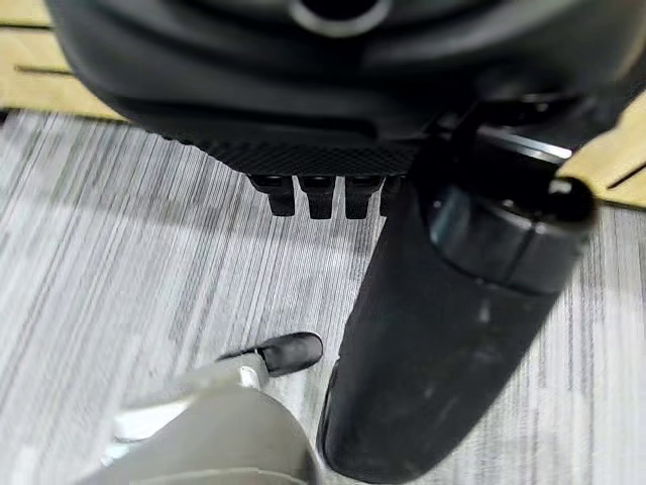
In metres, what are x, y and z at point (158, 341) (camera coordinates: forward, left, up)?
(0.583, 0.337, -0.170)

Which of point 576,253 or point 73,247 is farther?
point 73,247

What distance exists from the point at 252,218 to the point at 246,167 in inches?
23.53

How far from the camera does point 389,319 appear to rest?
0.061 m

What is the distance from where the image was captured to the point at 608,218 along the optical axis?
0.663 m

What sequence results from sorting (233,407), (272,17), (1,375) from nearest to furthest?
(272,17)
(233,407)
(1,375)

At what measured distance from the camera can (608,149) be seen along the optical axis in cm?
47.8

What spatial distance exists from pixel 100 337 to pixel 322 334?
0.422 metres

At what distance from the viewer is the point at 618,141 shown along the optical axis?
46.0 cm

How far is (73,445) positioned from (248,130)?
745 millimetres

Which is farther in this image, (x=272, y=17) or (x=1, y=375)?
(x=1, y=375)

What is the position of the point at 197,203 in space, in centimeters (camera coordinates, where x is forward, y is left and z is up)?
(66.5, 30.1, 10.3)

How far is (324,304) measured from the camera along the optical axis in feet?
1.979

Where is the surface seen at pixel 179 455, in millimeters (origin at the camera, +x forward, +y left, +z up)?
(110, 57, -73)

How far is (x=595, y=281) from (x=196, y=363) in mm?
805

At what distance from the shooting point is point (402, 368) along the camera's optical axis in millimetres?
64

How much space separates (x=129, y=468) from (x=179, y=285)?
565 millimetres

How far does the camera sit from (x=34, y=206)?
66.3cm

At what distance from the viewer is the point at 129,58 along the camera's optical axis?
0.043m

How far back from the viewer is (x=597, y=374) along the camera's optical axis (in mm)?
577

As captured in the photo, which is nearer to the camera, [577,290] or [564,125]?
[564,125]

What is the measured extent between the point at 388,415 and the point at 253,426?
0.088 m

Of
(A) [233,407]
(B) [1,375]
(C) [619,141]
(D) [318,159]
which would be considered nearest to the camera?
(D) [318,159]
